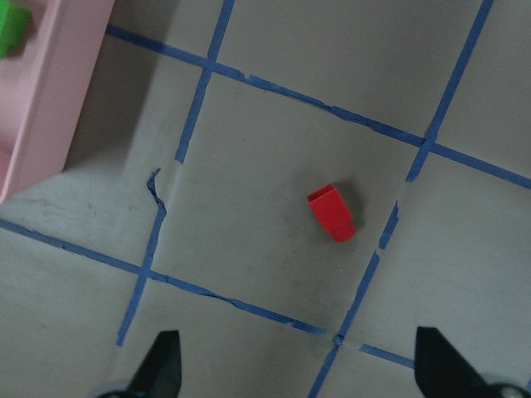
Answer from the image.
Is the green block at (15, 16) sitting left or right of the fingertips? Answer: Left
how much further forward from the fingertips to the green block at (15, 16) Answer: 0.219 m
